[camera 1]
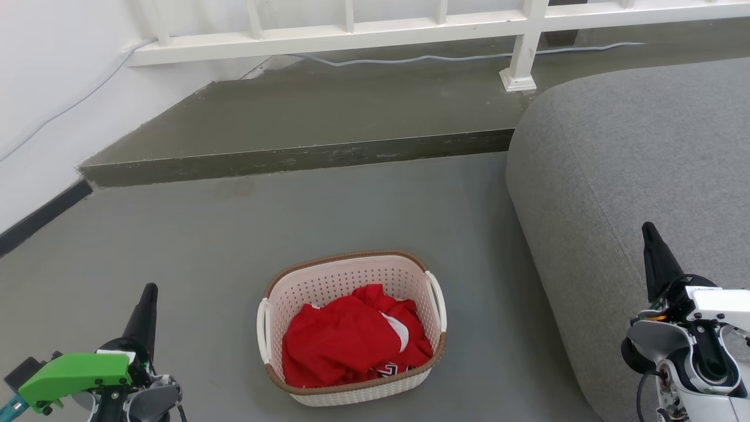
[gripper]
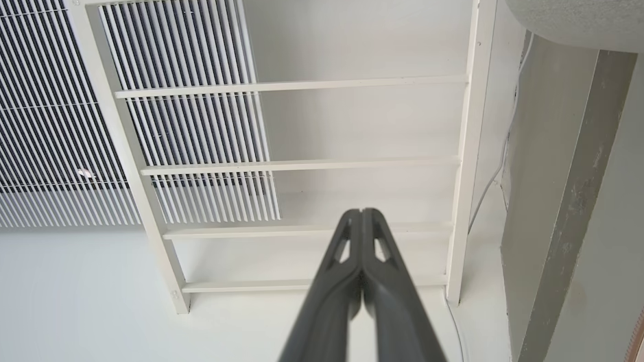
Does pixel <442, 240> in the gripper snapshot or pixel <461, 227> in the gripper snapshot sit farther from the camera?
pixel <442, 240> in the gripper snapshot
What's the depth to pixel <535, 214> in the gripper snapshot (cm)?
75.3 centimeters
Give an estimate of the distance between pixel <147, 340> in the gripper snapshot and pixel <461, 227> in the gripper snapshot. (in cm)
93.9 centimeters
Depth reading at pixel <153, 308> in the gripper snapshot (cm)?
100.6 centimeters
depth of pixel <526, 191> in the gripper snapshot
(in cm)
74.7 centimeters
